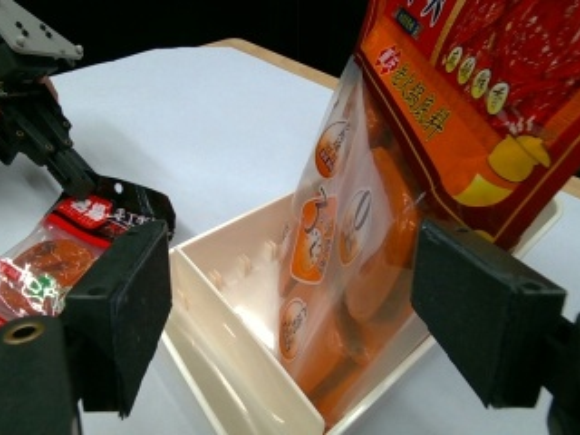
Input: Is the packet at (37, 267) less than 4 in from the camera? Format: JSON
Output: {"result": false}
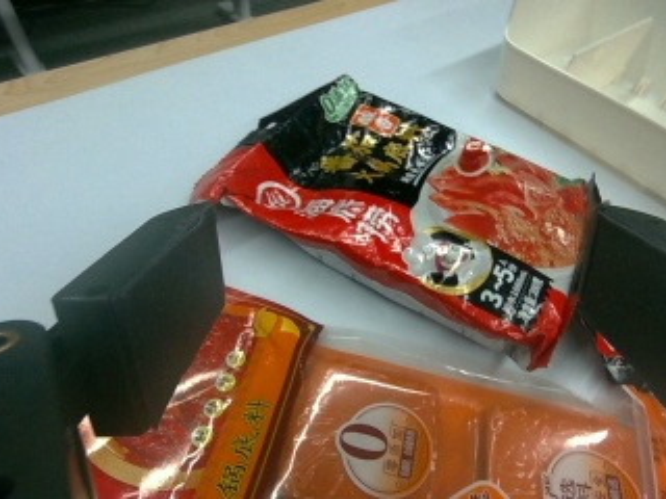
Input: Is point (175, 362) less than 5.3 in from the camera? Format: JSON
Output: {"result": true}
